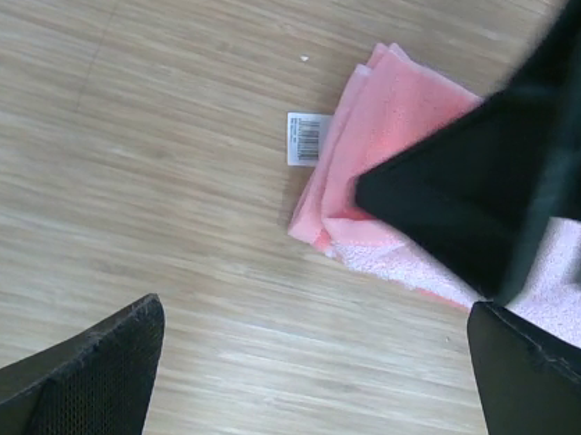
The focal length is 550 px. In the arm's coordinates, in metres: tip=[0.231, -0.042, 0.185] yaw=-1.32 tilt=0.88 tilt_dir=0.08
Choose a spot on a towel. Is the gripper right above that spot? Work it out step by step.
Towel: pixel (395, 102)
Where the gripper would land: (263, 269)
Gap right in the image ≈ 0.076 m
Gap up in the image ≈ 0.097 m
Image right, in the arm's axes = (cos(yaw), sin(yaw)) = (cos(-1.32), sin(-1.32)) = (0.248, -0.969)
Image up, in the arm's axes = (-sin(yaw), cos(yaw)) = (0.969, 0.248)
Move = gap right × image right + gap up × image up = 0.076 × (0.248, -0.969) + 0.097 × (0.969, 0.248) = (0.113, -0.050) m
Target = tip + move = (0.231, -0.042) + (0.113, -0.050) = (0.344, -0.092) m
Distance to move = √(0.113² + (-0.050)²) = 0.124 m
Lined up (within 0.02 m)? 0.124 ≥ 0.02, so no
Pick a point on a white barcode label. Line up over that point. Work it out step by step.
White barcode label: pixel (309, 128)
Where the gripper would land: (263, 269)
Gap right in the image ≈ 0.026 m
Gap up in the image ≈ 0.082 m
Image right, in the arm's axes = (cos(yaw), sin(yaw)) = (cos(-1.32), sin(-1.32)) = (0.248, -0.969)
Image up, in the arm's axes = (-sin(yaw), cos(yaw)) = (0.969, 0.248)
Move = gap right × image right + gap up × image up = 0.026 × (0.248, -0.969) + 0.082 × (0.969, 0.248) = (0.086, -0.005) m
Target = tip + move = (0.231, -0.042) + (0.086, -0.005) = (0.317, -0.047) m
Distance to move = √(0.086² + (-0.005)²) = 0.086 m
Lined up already (within 0.02 m)? 0.086 ≥ 0.02, so no
